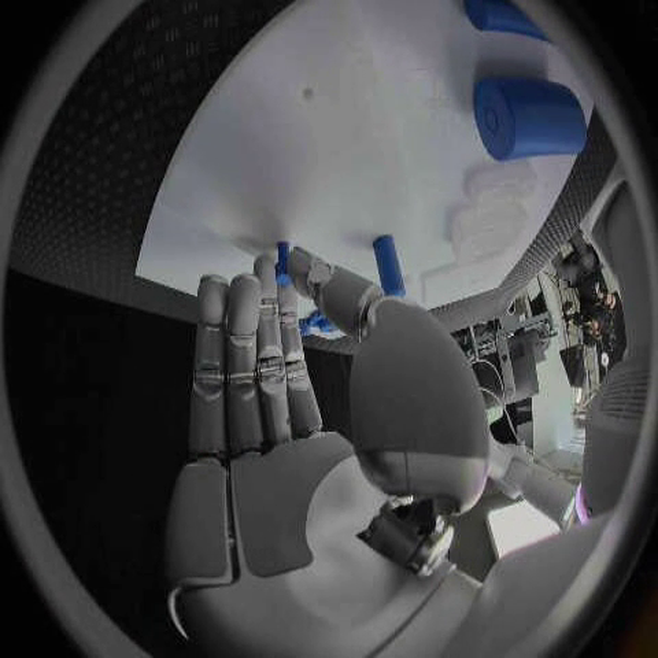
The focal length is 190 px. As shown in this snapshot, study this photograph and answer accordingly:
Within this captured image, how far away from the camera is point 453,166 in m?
0.081

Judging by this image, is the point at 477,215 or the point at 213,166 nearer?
the point at 213,166

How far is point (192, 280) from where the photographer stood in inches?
6.13

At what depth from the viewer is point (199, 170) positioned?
68 mm

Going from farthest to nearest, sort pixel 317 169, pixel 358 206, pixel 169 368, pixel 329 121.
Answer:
pixel 169 368
pixel 358 206
pixel 317 169
pixel 329 121

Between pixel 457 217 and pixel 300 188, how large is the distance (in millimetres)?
127

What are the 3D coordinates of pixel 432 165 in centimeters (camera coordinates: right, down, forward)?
(6.5, -7.8, 8.2)

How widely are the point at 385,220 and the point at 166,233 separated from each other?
15.9cm

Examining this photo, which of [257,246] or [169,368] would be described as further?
[169,368]

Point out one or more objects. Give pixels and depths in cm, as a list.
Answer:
- blue peg (390,262): 12.3 cm

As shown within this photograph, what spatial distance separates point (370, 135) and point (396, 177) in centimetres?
3.1

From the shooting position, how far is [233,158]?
68 millimetres

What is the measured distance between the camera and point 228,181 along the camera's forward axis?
0.257 feet

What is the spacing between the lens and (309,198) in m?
0.099

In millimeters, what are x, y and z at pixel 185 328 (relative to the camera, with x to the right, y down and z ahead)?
(-232, 0, 259)

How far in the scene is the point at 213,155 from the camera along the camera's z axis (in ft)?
0.209

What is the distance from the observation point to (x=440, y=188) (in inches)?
3.79

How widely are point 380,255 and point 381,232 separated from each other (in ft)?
0.066
